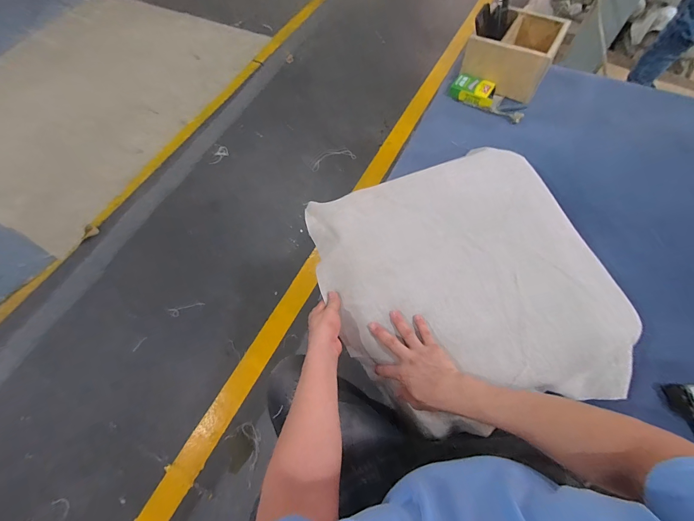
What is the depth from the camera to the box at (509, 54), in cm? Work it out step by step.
Edge pixels: (528, 12), (498, 95)
Real size across the view ≈ 25.8 cm
Size in the image = √((528 − 498)² + (95 − 12)²) = 88 px
Focal length ≈ 310 px
Depth = focal length × real size / size in the image = 310 × 25.8 / 88 = 90.9 cm
